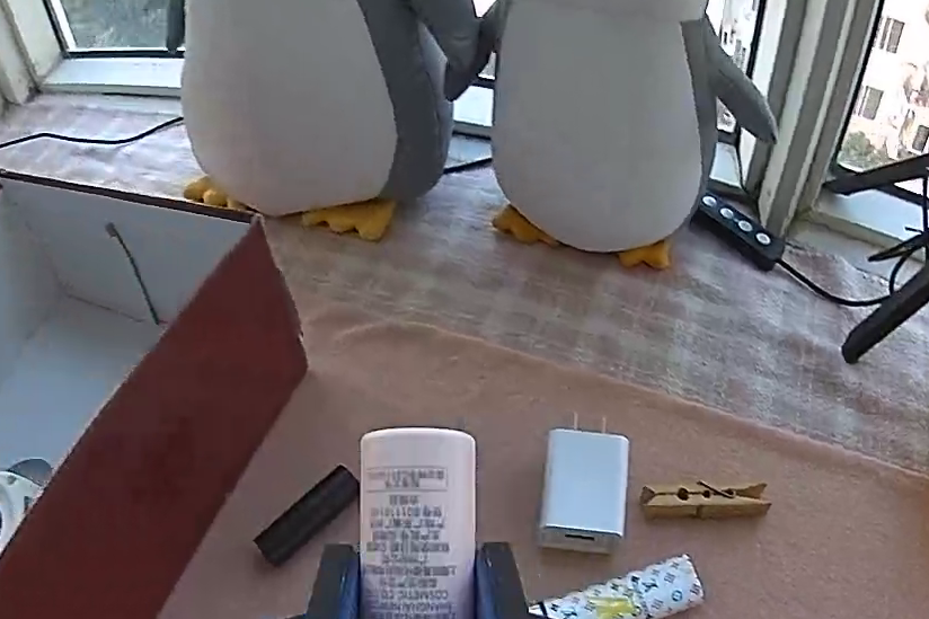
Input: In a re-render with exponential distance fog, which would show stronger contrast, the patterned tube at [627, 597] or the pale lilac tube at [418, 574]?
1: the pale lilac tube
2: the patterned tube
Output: 1
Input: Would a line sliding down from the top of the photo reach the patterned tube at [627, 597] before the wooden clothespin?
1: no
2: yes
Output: 1
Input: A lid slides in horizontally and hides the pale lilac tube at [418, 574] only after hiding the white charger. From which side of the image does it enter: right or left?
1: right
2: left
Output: 1
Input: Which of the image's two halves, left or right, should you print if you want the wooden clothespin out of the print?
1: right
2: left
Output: 2
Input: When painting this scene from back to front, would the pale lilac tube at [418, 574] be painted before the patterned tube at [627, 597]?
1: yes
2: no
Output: 2
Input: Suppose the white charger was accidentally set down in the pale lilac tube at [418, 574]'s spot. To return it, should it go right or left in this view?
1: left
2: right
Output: 2
